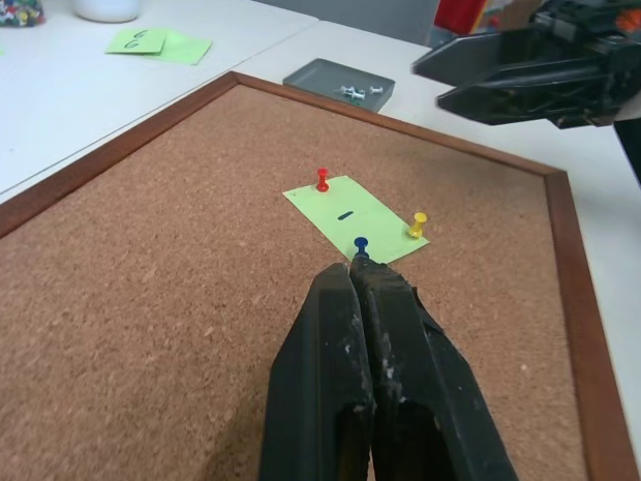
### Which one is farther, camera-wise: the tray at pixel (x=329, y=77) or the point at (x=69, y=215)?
tray at pixel (x=329, y=77)

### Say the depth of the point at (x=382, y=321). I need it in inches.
2.7

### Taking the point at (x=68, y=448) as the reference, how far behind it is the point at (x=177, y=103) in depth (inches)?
6.9

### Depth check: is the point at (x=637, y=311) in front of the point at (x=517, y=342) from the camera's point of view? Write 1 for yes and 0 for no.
0

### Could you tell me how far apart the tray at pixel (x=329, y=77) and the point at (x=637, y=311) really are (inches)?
12.9

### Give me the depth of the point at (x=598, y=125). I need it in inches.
8.8

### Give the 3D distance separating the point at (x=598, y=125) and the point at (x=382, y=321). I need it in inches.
8.9

